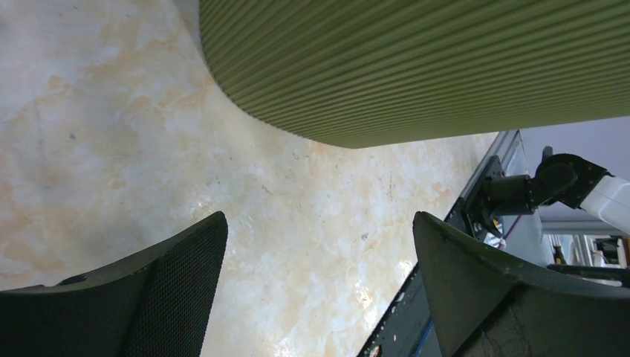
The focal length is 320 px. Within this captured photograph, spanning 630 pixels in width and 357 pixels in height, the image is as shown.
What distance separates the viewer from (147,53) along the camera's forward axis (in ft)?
0.587

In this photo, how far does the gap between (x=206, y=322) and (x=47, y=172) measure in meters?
0.101

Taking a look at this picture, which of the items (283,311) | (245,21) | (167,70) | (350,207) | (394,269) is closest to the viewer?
(245,21)

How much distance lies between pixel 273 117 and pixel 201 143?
0.050 metres

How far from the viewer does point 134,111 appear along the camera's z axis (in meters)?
0.171

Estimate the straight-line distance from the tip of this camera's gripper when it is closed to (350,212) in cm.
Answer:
14.3

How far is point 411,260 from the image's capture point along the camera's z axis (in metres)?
0.354

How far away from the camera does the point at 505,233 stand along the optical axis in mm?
553

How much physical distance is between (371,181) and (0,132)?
0.860 ft

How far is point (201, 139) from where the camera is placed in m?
0.197

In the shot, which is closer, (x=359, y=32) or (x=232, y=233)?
(x=359, y=32)

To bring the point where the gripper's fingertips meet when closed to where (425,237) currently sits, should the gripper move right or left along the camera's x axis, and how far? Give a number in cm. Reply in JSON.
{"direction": "right", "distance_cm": 4.3}

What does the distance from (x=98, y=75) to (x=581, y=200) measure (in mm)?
530

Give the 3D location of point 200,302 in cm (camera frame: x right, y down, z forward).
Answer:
(-4.3, 4.4, 11.5)

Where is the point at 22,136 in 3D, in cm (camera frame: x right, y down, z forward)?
(-13.0, -1.8, 13.9)

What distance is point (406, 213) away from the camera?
1.173 ft

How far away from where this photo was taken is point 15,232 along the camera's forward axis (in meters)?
0.134

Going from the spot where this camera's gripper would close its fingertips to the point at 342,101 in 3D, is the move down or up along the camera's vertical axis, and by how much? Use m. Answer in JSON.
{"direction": "up", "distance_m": 0.062}

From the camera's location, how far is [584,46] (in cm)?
11.1

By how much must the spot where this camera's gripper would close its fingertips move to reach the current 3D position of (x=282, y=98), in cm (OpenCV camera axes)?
(-2.2, -6.6, 4.0)

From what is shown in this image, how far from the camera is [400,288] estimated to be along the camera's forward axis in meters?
0.336

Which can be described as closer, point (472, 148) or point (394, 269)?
point (394, 269)

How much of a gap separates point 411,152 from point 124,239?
0.306m

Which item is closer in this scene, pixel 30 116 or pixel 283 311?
pixel 30 116

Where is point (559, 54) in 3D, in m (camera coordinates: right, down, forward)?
(0.087, -0.045, 0.115)

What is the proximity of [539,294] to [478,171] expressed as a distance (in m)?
0.510

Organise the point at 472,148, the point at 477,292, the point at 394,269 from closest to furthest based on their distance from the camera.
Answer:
the point at 477,292
the point at 394,269
the point at 472,148
